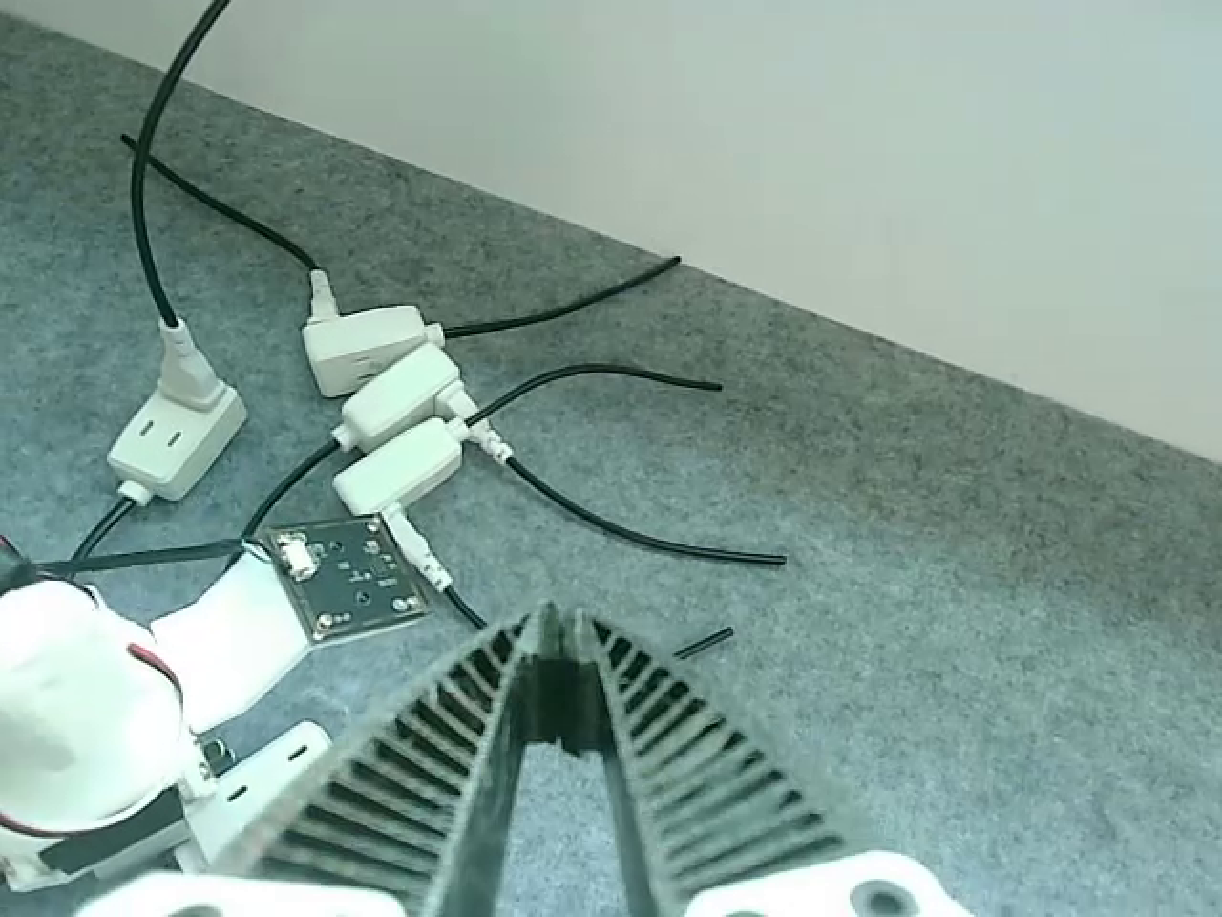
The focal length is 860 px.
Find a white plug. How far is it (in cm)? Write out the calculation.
Position in the image: (422, 457)
Opposite edges: (347, 505), (455, 436)
Apparent span = sqrt((455 - 347)**2 + (505 - 436)**2) = 128 px
True span ~ 4.8 cm
Depth = focal length * true span / apparent span = 860 * 4.8 / 128 = 32.2 cm
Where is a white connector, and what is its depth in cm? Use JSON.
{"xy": [193, 415], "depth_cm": 34.1}
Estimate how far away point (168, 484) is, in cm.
33.1
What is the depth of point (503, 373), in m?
0.39
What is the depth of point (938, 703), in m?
0.35
